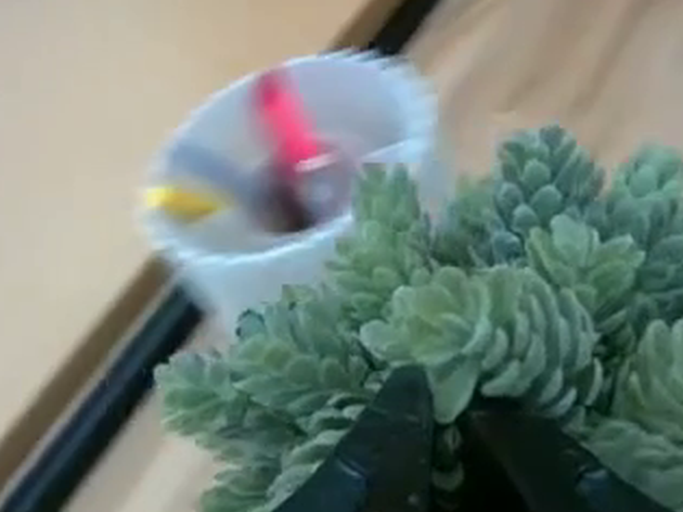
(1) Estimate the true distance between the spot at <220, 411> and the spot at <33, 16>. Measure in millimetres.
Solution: My estimate is 867 millimetres.
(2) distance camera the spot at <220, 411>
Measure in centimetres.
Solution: Estimated at 12.1 centimetres.
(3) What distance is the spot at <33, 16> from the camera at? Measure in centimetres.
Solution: That's 85.3 centimetres.
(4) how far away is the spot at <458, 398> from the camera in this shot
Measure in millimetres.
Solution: Depth: 93 millimetres.
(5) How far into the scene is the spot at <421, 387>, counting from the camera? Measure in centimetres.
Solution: That's 9.5 centimetres.
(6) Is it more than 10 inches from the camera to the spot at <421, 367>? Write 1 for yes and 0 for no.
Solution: 0
